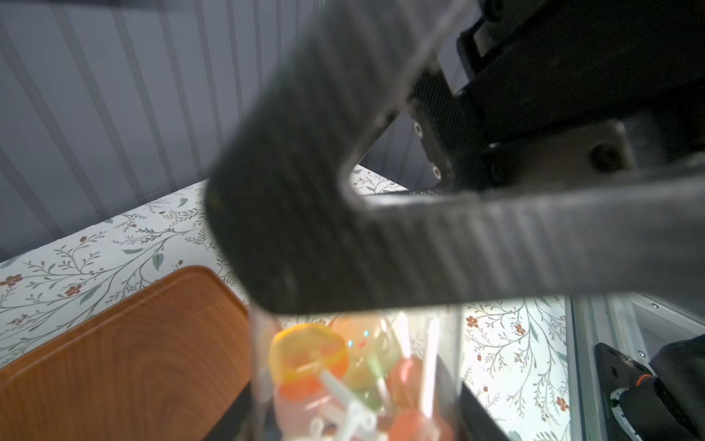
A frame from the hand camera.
Point column 103, row 111 is at a depth of 14.1 inches.
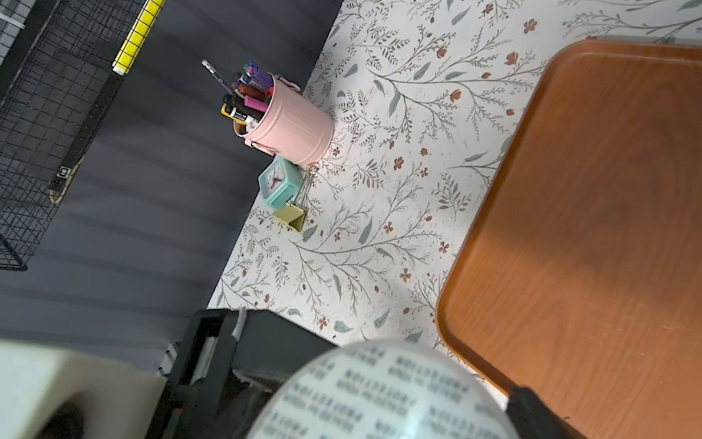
Point column 270, row 243 is at a depth of 25.5 inches.
